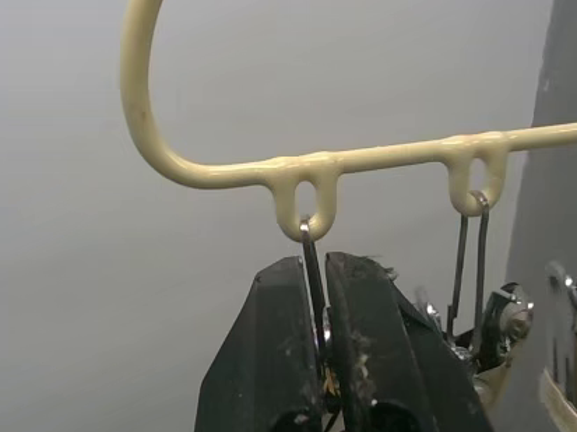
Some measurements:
How far into the scene is the spot at pixel (281, 376), counting from the camera? Tell me briefly.
=> Depth: 2.6 inches.
I want to know how far the spot at pixel (403, 422) is from the camera. Tell me briefly.
=> 2.5 inches, roughly.
Estimate the extra distance from the camera to the spot at pixel (24, 32) compared with the spot at pixel (263, 319). Tell me briefly.
=> About 24.1 inches further away.
The spot at pixel (242, 318) — depth? Tell me briefly.
=> Estimated at 3.2 inches.
